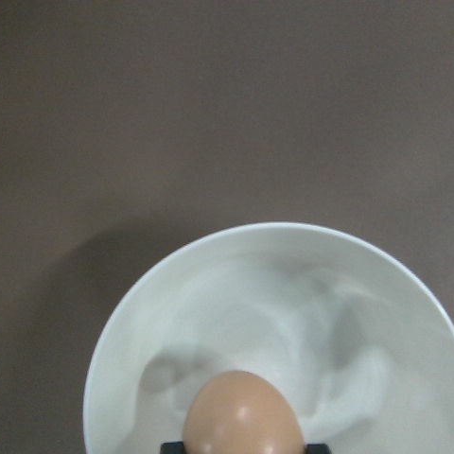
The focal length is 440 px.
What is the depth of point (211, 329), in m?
0.179
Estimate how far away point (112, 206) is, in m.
0.183
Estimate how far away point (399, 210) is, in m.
0.181
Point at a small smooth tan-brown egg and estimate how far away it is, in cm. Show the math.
Pixel: (237, 415)
Opposite edges: (188, 412), (293, 412)
Size in the image = 293 - 188 = 105 px
True size: about 3.6 cm
Distance from the camera = focal length * true size / size in the image = 440 * 3.6 / 105 = 15.1 cm
